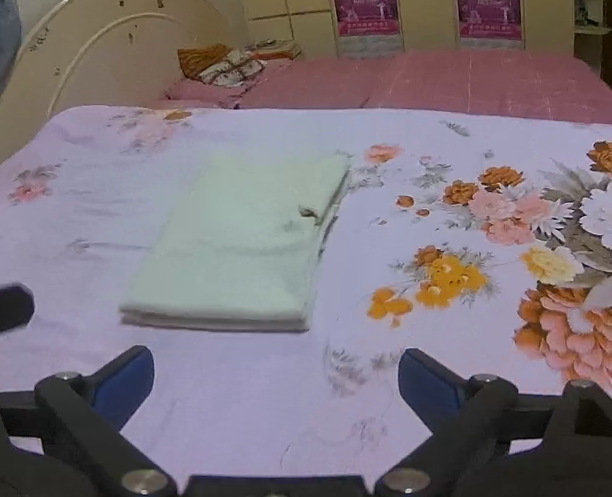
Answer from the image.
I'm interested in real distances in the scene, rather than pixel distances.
direct distance the spot at pixel (354, 238)–the spot at pixel (388, 253): 1.7 inches
lens-to-spot at pixel (354, 238) distance: 18.2 inches
the spot at pixel (566, 370) distance from lens: 11.1 inches
camera proximity the spot at pixel (368, 247) vs the spot at pixel (180, 71): the spot at pixel (368, 247)
closest between the spot at pixel (184, 66) and the spot at pixel (95, 122): the spot at pixel (95, 122)
range the spot at pixel (368, 247) to the spot at pixel (566, 370): 9.1 inches
the spot at pixel (388, 253) distance from viewpoint: 17.1 inches
